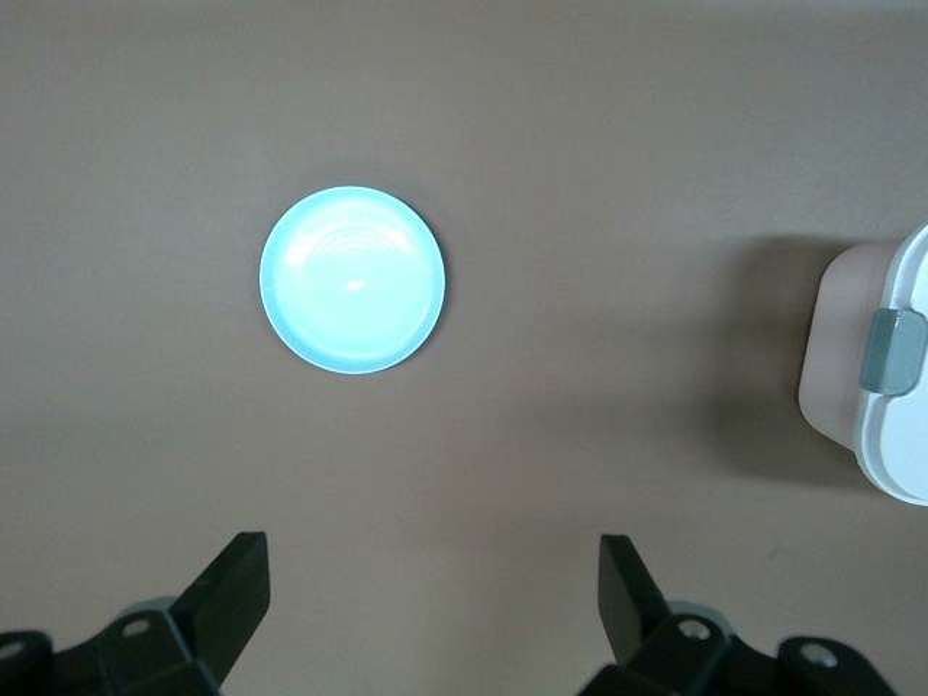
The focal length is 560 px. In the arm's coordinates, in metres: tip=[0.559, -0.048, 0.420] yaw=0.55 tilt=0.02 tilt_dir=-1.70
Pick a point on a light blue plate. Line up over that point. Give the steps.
Light blue plate: at (353, 268)
Going straight down, the gripper lands at: (464, 371)
Error right in the image ~ -0.111 m
Error up in the image ~ 0.108 m
Image right, in the arm's axes = (cos(yaw), sin(yaw)) = (cos(0.55), sin(0.55)) = (0.853, 0.523)
Image up, in the arm's axes = (-sin(yaw), cos(yaw)) = (-0.523, 0.853)
Move = error right * image right + error up * image up = -0.111 * (0.853, 0.523) + 0.108 * (-0.523, 0.853) = (-0.151, 0.034) m
New position = tip + move = (0.559, -0.048) + (-0.151, 0.034) = (0.408, -0.014) m
Length of the move = sqrt((-0.151)**2 + 0.034**2) = 0.155 m
Lined up before moving (within 0.02 m)? 0.155 >= 0.02, so no
